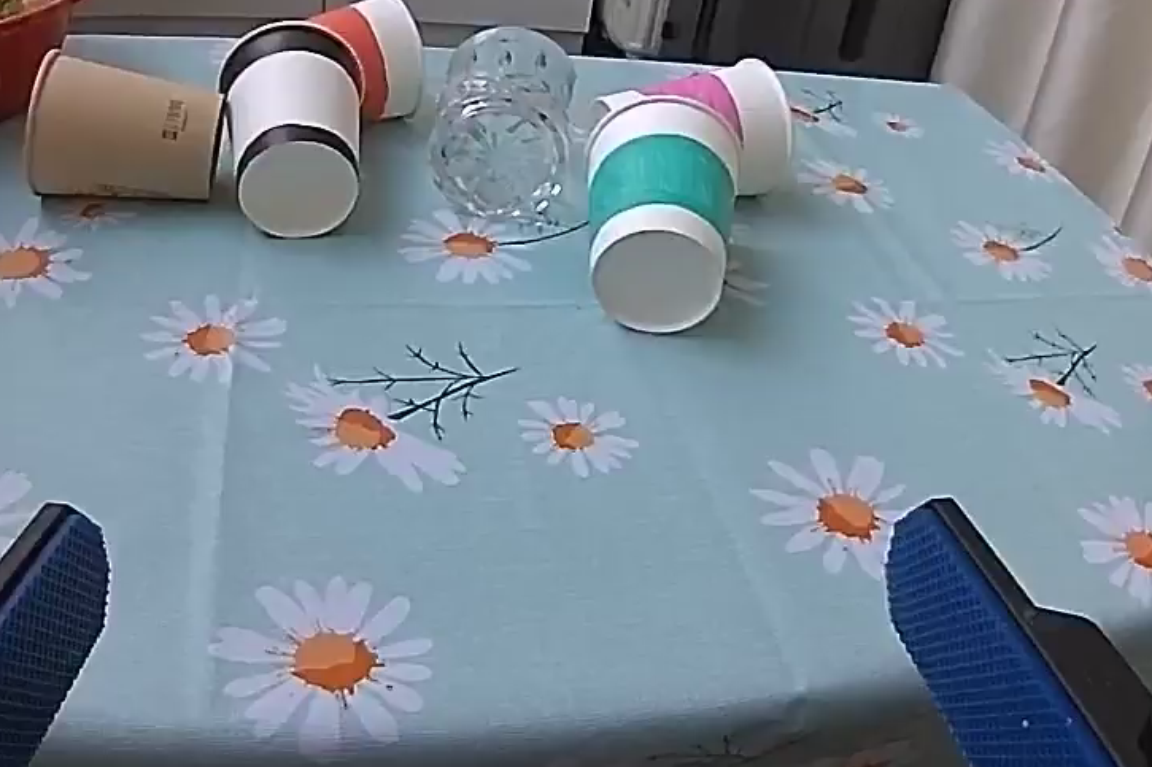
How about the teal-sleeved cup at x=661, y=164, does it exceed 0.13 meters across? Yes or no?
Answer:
no
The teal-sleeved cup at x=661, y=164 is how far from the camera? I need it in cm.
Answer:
40.8
